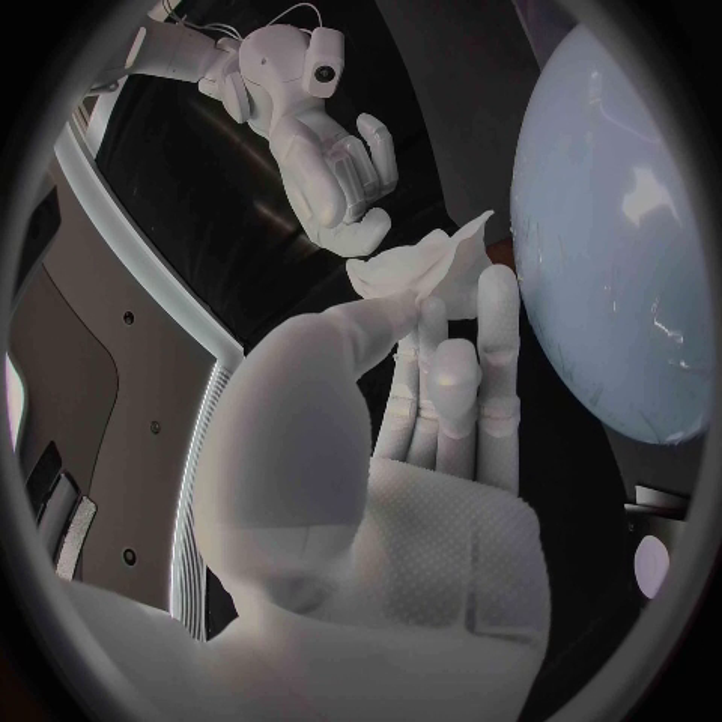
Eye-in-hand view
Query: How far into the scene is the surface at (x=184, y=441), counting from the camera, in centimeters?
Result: 99.9 centimeters.
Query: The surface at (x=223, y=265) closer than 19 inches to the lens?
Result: No.
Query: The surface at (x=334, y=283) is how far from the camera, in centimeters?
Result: 114.9 centimeters.
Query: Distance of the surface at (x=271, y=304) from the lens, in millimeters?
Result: 1312 millimeters.
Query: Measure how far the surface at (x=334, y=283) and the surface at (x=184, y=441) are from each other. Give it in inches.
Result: 50.4 inches.
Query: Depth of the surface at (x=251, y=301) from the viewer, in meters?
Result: 1.288 meters.
